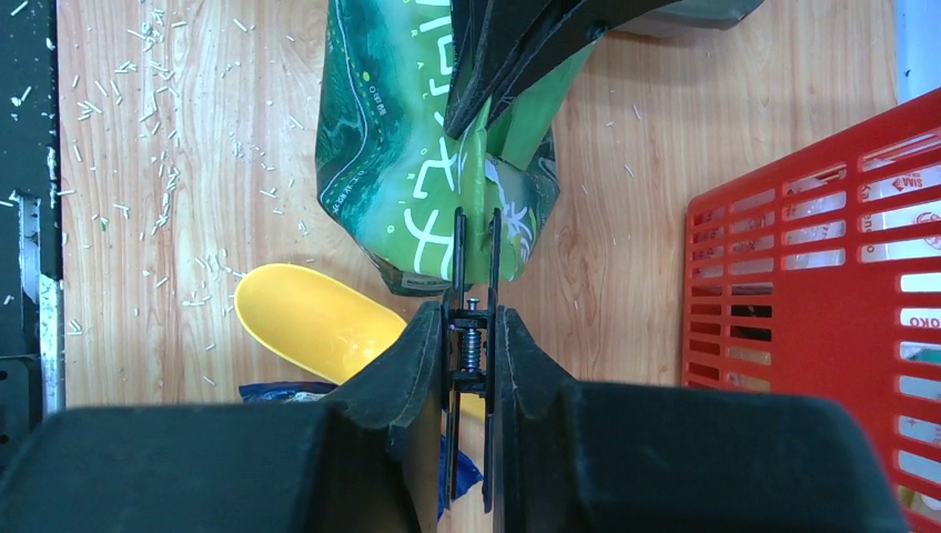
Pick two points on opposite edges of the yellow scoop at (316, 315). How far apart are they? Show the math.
True size: about 5.7 cm
Endpoints: (293, 362), (334, 280)
Size in pixels = sqrt((334 - 293)^2 + (362 - 280)^2) = 92 px
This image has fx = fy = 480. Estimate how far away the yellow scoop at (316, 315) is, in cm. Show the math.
Depth = focal length * true size / size in pixels = 480 * 5.7 / 92 = 29.7 cm
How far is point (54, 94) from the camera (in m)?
0.316
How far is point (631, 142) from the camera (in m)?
0.399
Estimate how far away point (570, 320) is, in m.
0.385
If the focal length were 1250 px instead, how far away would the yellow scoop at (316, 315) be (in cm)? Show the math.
Depth = focal length * true size / size in pixels = 1250 * 5.7 / 92 = 77.4 cm
